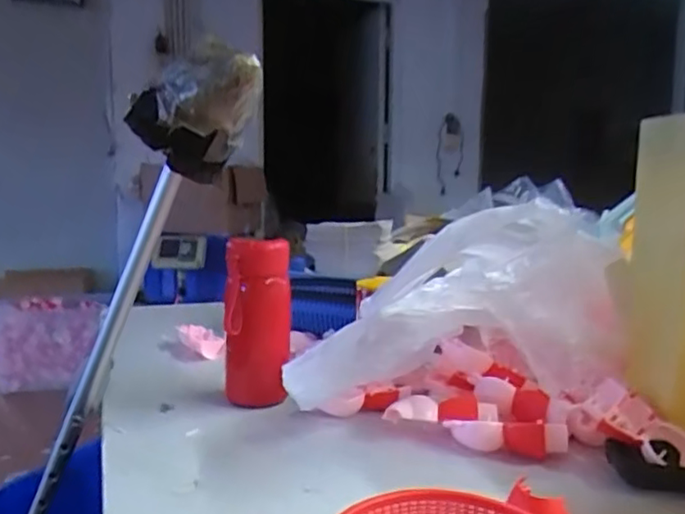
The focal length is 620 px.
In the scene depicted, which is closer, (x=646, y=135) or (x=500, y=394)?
(x=646, y=135)

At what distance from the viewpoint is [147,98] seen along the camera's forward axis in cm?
52.9

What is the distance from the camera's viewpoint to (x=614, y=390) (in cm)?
54.9

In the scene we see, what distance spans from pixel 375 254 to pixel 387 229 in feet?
0.18

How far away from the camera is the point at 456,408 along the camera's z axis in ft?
1.97

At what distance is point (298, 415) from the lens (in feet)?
2.11

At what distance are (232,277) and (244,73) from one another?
9.60 inches

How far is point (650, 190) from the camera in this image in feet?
1.81

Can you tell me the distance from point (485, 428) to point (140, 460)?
0.31 m

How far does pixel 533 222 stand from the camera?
2.151 ft

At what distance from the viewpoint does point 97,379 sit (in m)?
0.65

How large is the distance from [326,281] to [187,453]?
38.3cm

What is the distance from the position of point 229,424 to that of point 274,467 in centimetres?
10.1

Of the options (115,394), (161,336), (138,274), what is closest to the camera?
(138,274)

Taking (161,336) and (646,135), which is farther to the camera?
(161,336)

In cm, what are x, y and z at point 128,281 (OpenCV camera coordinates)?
(-21.6, 2.4, 62.9)

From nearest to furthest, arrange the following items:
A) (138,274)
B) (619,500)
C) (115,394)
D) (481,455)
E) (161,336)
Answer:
1. (619,500)
2. (481,455)
3. (138,274)
4. (115,394)
5. (161,336)

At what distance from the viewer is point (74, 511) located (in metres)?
1.13

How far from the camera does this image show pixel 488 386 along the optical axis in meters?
0.63

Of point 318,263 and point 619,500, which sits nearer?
point 619,500

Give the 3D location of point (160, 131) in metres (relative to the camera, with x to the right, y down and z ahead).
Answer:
(-0.154, -0.106, 0.526)

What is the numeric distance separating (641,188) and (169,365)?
615 millimetres

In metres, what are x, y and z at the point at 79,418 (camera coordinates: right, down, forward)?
(-0.273, 0.168, 0.646)
